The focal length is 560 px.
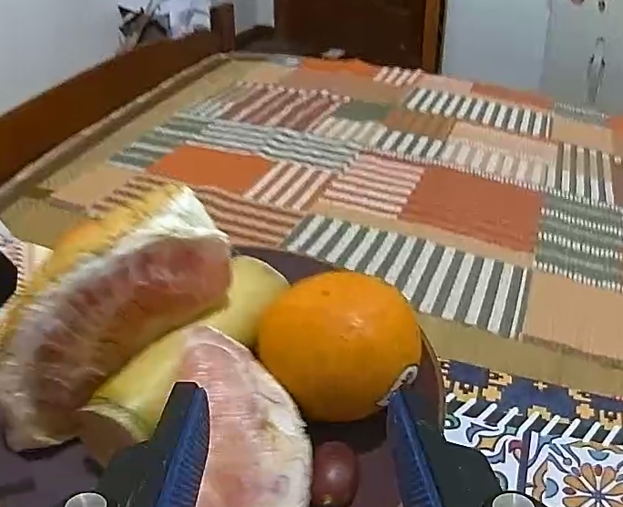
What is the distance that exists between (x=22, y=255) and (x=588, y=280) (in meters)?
0.59

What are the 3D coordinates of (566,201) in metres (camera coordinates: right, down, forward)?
(0.373, -0.076, 0.761)

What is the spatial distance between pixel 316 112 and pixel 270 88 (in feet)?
0.52

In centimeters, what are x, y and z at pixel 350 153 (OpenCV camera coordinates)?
(6.1, -15.6, 87.4)

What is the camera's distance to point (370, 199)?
756 mm

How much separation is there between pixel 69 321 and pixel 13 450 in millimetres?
64

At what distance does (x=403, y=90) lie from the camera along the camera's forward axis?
44.29 inches

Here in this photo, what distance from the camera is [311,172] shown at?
818 mm

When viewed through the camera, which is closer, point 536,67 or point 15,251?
point 15,251

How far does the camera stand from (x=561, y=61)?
4.867ft

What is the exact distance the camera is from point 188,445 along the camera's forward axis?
9.8 centimetres

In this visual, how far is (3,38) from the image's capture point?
134.6 centimetres

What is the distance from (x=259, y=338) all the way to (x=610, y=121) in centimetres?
110.8

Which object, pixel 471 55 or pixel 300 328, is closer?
pixel 300 328

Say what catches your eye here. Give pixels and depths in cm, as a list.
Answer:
- small dark fruit [335,474]: 18.0 cm
- dark round plate [14,463]: 18.7 cm

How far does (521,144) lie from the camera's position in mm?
923

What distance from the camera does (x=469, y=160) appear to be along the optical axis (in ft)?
2.82

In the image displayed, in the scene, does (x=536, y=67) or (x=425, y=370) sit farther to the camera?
(x=536, y=67)
